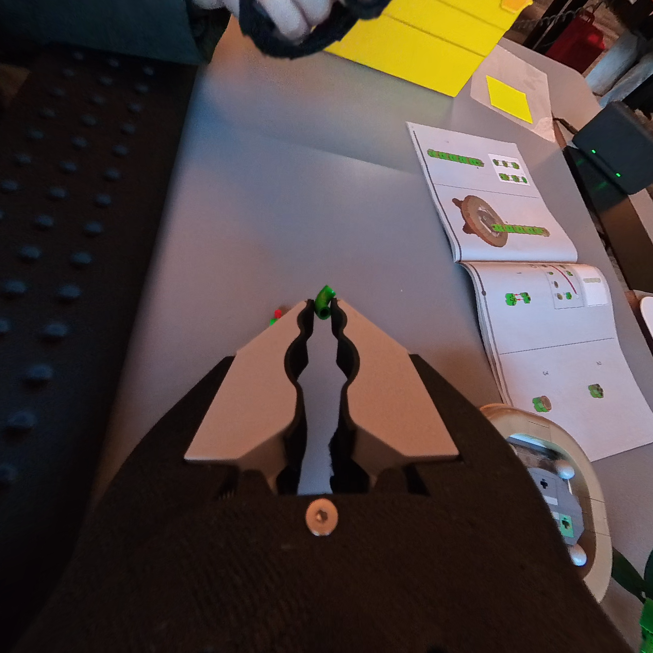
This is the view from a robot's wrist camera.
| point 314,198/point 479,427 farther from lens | Point 314,198 |
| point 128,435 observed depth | 15.0 cm |
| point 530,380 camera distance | 24.2 cm |
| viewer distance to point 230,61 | 27.9 cm |
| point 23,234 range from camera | 15.1 cm |
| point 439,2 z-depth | 28.7 cm |
